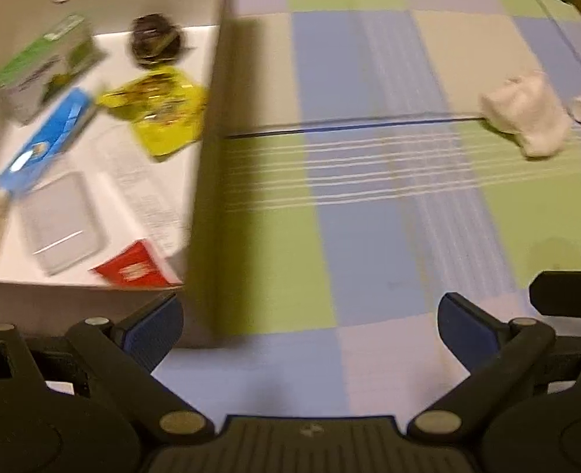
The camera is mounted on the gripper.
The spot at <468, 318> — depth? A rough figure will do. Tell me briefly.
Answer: The distance from the camera to the spot at <468, 318> is 11 cm.
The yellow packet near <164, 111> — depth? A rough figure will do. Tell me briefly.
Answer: The distance from the camera to the yellow packet near <164, 111> is 35 cm.
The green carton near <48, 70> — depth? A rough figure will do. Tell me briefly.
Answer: The distance from the camera to the green carton near <48, 70> is 34 cm.
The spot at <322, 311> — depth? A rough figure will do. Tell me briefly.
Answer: The distance from the camera to the spot at <322, 311> is 29 cm.
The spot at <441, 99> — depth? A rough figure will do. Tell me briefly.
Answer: The distance from the camera to the spot at <441, 99> is 38 cm.
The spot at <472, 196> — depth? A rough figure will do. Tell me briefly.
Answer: The distance from the camera to the spot at <472, 196> is 34 cm.
